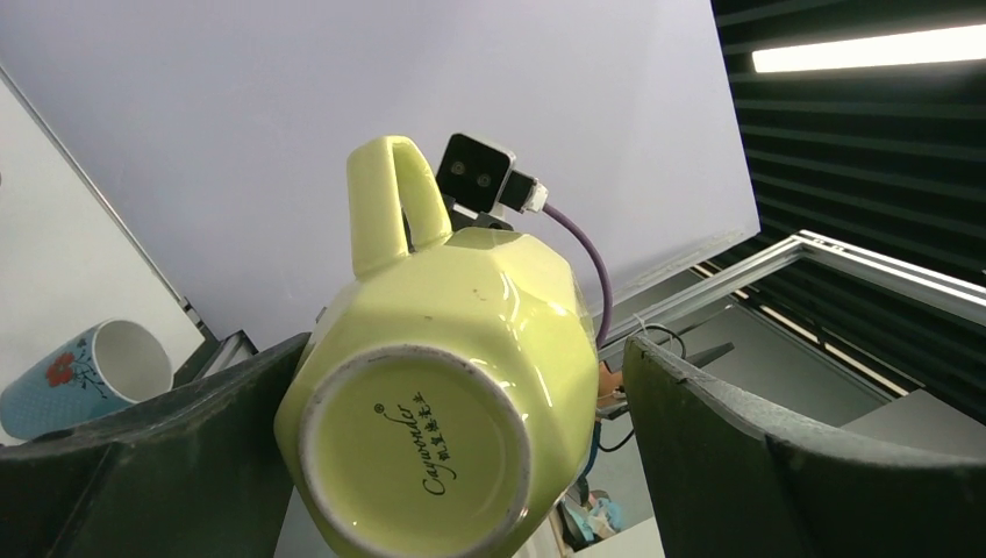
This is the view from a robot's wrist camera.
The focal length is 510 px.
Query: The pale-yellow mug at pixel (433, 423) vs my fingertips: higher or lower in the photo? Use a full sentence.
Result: In the photo, the pale-yellow mug at pixel (433, 423) appears lower than the fingertips.
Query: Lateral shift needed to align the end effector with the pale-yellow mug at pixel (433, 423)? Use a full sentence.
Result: I need to move sideways to line up with the pale-yellow mug at pixel (433, 423), and the move is 0.005 meters to the left.
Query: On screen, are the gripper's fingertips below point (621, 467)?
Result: No.
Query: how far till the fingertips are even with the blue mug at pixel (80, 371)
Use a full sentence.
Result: The along-axis distance from the fingertips to the blue mug at pixel (80, 371) works out to 0.107 meters.
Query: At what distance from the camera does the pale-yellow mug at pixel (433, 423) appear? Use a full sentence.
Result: From the lens, the pale-yellow mug at pixel (433, 423) is about 0.092 meters away.
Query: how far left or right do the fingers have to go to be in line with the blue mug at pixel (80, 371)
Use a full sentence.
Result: To line the gripper up with the blue mug at pixel (80, 371), it needs to move 0.314 meters to the left.
